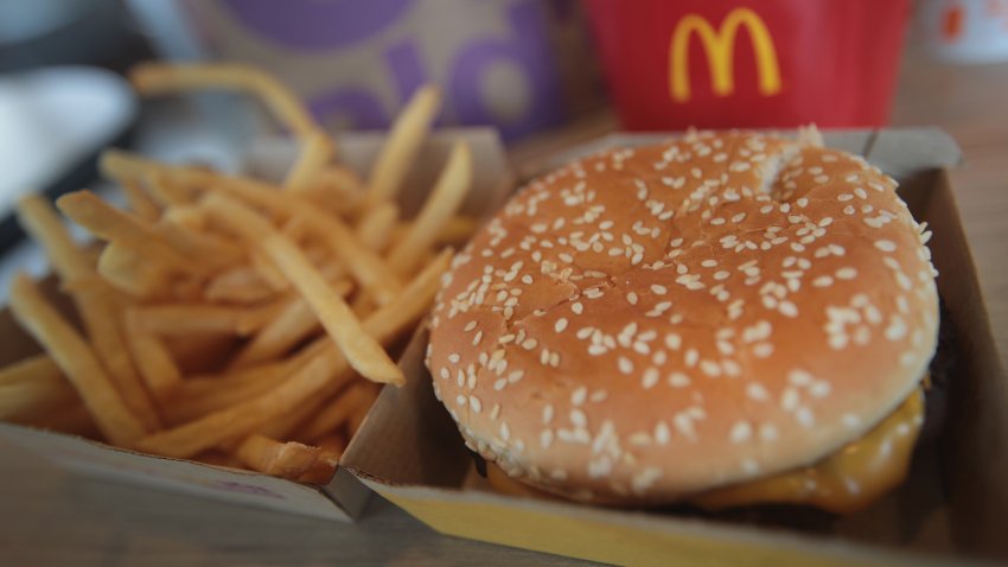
how far away is the sesame seed bun located at (683,318) from the camera in this shot
[mm]
Answer: approx. 158 mm
how far away is the french fry located at (302,381) from the camera in this shot
[mm]
Answer: approx. 200 mm
Depth to the melted cheese slice located at (836,470), please. [mm]
Answer: approx. 147 mm
Estimate how far from the lens the point at (273,24) is. [mm]
Answer: approx. 299 mm
The point at (903,286) is how far from the camera (mm)?
Answer: approx. 151 mm
